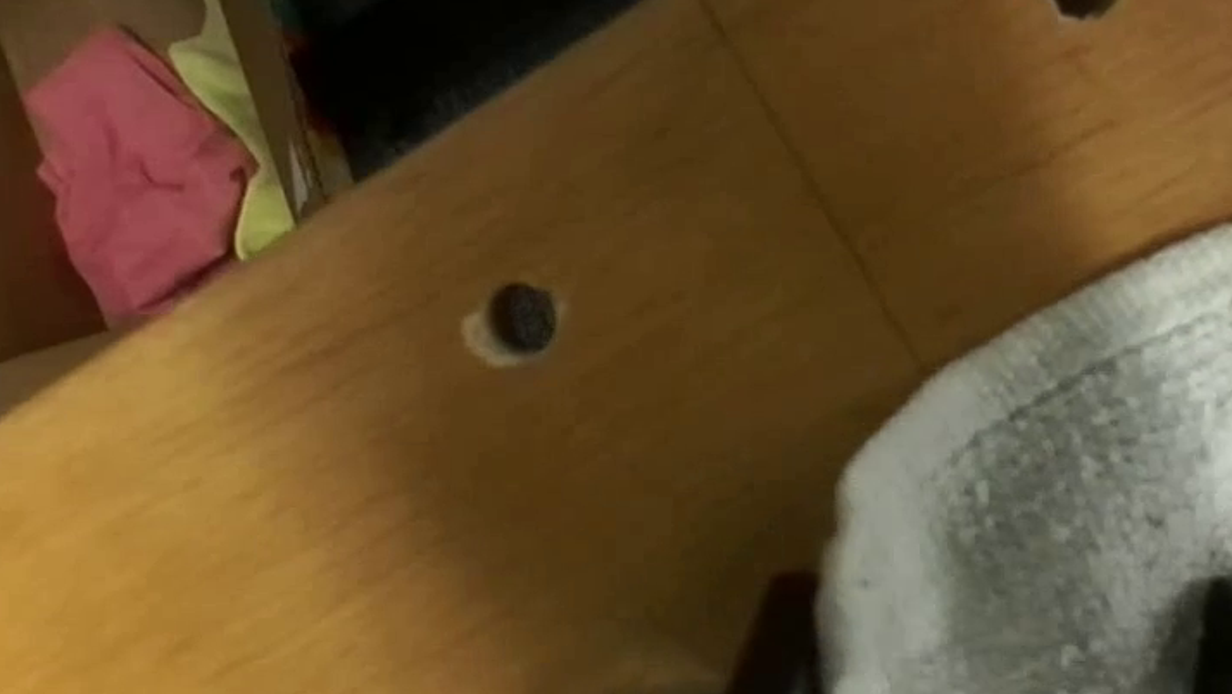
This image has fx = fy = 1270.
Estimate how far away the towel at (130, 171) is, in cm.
101.5
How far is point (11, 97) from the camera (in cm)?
96.9
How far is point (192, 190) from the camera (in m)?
0.969
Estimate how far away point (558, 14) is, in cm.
102.2
